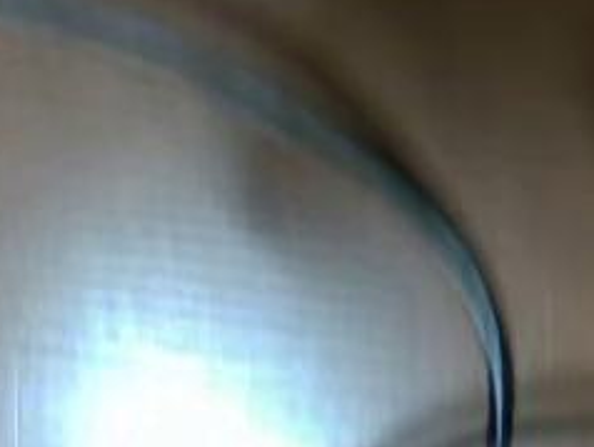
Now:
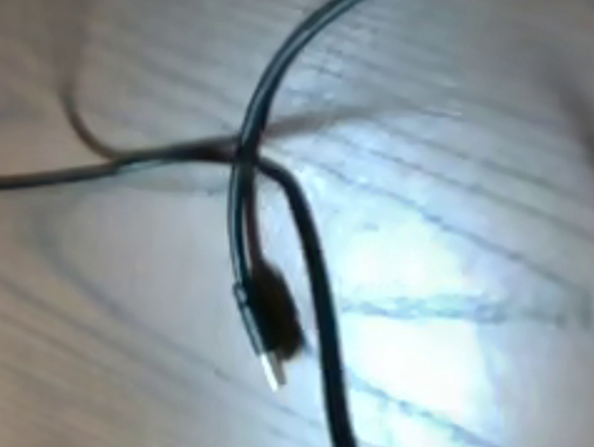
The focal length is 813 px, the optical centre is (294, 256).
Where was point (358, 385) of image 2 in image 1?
out of view
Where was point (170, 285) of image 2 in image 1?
out of view
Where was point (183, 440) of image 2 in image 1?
out of view
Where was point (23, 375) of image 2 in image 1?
out of view
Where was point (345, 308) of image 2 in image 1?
out of view
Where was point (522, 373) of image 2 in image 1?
out of view
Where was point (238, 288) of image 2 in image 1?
out of view
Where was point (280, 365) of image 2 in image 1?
out of view
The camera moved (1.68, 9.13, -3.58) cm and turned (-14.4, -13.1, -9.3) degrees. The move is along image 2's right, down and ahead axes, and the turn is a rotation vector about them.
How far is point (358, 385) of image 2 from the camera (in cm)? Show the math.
Match in image 1: out of view, so can't triangulate
Estimated depth: about 26.6 cm
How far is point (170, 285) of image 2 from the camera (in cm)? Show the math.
Match in image 1: out of view, so can't triangulate
Estimated depth: about 27.5 cm
